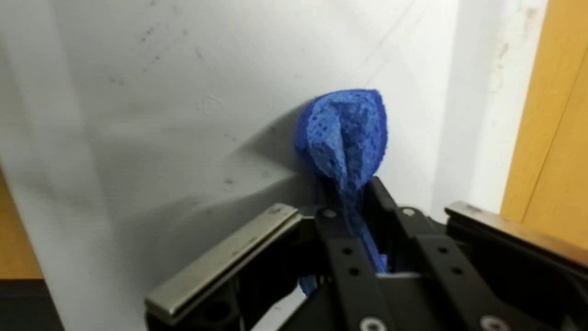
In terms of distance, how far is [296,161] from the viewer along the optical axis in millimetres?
183

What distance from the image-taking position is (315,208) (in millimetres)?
133

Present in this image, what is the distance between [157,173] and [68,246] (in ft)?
0.218

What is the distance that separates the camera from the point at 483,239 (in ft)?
0.373

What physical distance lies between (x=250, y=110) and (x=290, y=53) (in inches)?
1.33

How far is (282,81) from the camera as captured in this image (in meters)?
0.166

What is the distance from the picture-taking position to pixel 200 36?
154 millimetres

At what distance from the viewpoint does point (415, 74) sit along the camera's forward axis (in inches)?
6.73

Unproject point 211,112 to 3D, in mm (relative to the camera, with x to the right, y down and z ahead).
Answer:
(-41, -27, 168)

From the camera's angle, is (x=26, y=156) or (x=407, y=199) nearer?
(x=26, y=156)

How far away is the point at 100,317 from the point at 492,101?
0.257m

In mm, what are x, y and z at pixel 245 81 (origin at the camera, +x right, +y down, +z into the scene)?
(-23, -41, 164)

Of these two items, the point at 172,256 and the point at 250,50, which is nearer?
the point at 250,50

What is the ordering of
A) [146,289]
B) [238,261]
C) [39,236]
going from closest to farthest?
[238,261] < [39,236] < [146,289]

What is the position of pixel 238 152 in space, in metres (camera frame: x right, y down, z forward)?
(-0.029, -0.007, 0.178)

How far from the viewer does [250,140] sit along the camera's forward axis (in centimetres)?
17.6

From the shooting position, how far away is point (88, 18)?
14.6cm

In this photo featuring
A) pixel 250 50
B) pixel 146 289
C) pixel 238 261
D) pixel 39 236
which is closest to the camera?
pixel 238 261

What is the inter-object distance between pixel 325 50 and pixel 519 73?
0.334 ft

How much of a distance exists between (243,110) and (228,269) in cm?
9.3

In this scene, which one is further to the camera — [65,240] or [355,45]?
[65,240]

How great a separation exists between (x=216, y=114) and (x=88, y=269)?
0.117 meters

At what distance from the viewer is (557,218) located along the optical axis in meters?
0.212
